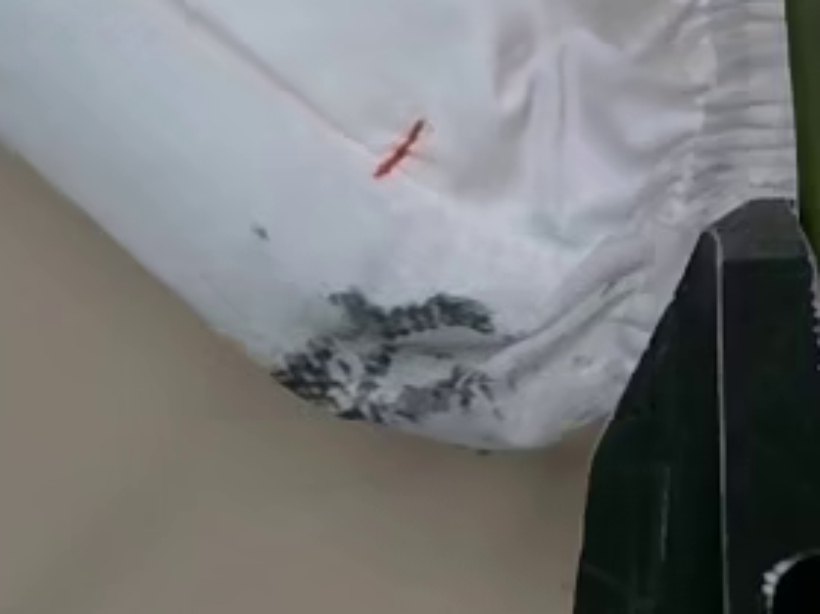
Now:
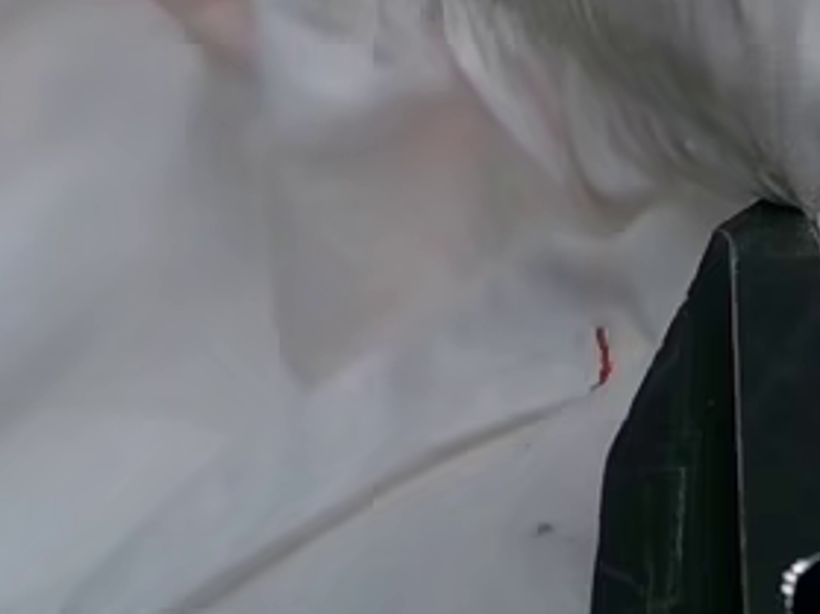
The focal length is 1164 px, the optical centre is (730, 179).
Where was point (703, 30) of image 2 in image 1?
moved
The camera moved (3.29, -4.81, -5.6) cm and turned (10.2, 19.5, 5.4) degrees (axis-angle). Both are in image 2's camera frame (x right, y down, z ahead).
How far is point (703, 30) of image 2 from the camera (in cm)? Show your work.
Same point in image 1: it moved, so can't triangulate
Estimated depth ≈ 8.4 cm
